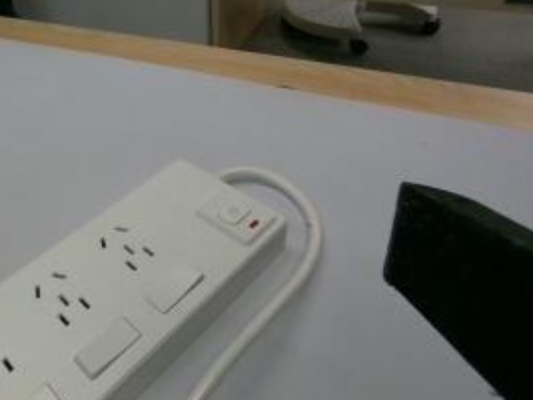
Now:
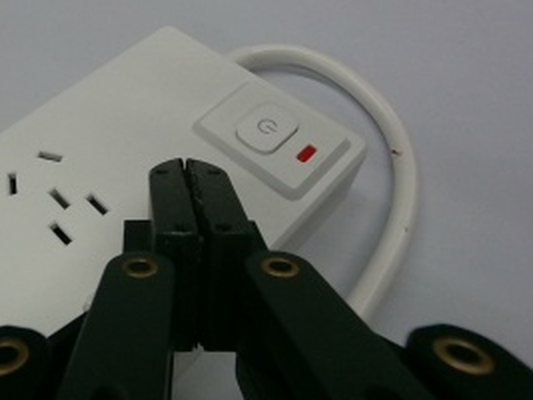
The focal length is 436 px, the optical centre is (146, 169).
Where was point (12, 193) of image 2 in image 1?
[103, 247]
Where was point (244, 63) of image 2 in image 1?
[224, 178]
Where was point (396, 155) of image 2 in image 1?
[309, 226]
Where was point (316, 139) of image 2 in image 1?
[259, 216]
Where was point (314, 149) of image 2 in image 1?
[258, 221]
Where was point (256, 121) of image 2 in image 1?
[228, 208]
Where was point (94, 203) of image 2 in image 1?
[147, 251]
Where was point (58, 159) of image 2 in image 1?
[126, 230]
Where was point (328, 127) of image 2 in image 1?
[266, 211]
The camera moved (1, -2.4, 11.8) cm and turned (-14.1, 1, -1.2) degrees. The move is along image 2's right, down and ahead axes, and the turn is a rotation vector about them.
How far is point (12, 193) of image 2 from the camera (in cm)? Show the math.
In image 1: (103, 247)
Lens distortion: small
Without the rotation = (103, 247) rotated by (14.1, -1, 1.2) degrees = (95, 138)
Disparity in x = 95 − 12 = 83 px
Pixels from centre = 95 − 146 = -51 px
Depth = (focal length × move right − pixels from centre × move ahead) ÷ disparity = (436 × 1 − (-51) × 11.8) ÷ 83 = (436 − (-601.8)) ÷ 83 = 1037.8 ÷ 83 = 12.5 cm
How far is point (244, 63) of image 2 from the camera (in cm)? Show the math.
In image 1: (224, 178)
Lens distortion: small
Without the rotation = (224, 178) rotated by (14.1, -1, 1.2) degrees = (219, 71)
Disparity in x = 219 − 244 = -25 px
Pixels from centre = 219 − 146 = 73 px
Depth = (focal length × move right − pixels from centre × move ahead) ÷ disparity = (436 × 1 − 73 × 11.8) ÷ (-25) = (436 − 861.4) ÷ (-25) = -425.4 ÷ (-25) = 17.0 cm
